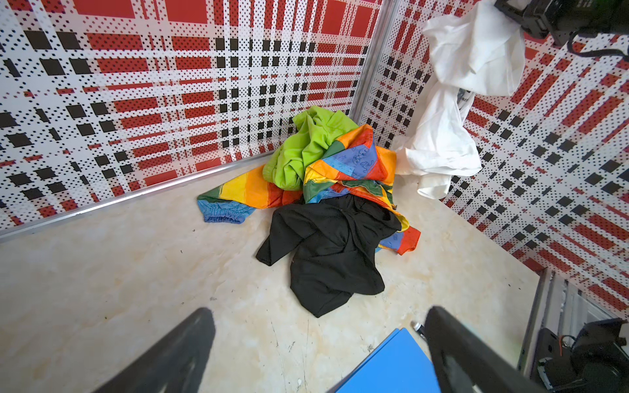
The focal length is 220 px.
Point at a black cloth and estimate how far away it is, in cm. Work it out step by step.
Pixel: (335, 231)
Edges: (305, 308), (351, 195)
Size in the image = sqrt((351 - 305)**2 + (308 - 195)**2) = 122 px
True size ~ 23.7 cm
Distance from the camera = focal length * true size / size in the image = 220 * 23.7 / 122 = 42.7 cm
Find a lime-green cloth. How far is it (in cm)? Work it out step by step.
Pixel: (322, 124)
Edges: (270, 182), (335, 112)
Size in the image = sqrt((335 - 270)**2 + (182 - 112)**2) = 96 px
True size ~ 22.3 cm
Distance from the camera = focal length * true size / size in the image = 220 * 22.3 / 96 = 51.1 cm
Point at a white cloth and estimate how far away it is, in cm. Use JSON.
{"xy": [477, 43], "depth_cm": 35.7}
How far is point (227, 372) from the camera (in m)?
0.32
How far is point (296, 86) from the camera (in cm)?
65.4
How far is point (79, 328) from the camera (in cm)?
31.7
